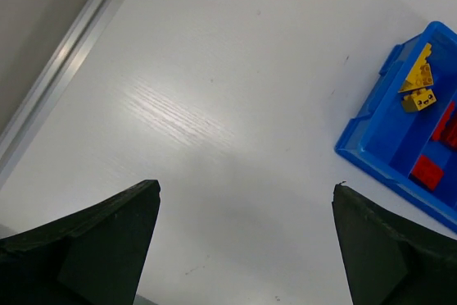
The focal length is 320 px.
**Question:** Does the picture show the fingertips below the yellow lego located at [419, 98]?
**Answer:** Yes.

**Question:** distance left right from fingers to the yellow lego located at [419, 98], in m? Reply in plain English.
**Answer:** To line the gripper up with the yellow lego located at [419, 98], it needs to move 0.231 m right.

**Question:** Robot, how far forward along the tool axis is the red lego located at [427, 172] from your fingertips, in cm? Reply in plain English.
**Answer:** The remaining forward travel before the fingers are even with the red lego located at [427, 172] is 18.2 cm.

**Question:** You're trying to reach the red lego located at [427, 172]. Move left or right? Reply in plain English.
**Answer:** To line up with the red lego located at [427, 172], the gripper must shift right.

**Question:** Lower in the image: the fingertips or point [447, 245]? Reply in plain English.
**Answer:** In the image, point [447, 245] appears lower than the fingertips.

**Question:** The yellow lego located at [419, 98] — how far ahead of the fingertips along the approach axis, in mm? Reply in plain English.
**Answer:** The axial distance from the jaws to the yellow lego located at [419, 98] is 265 mm.

